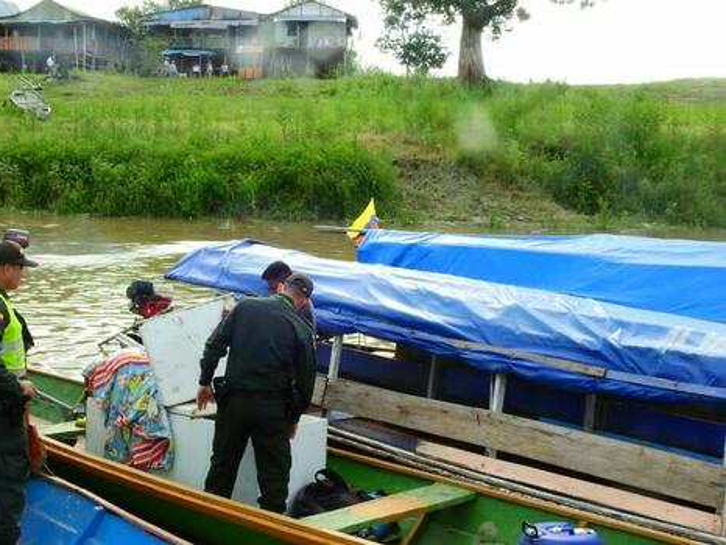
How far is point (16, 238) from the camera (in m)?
13.859
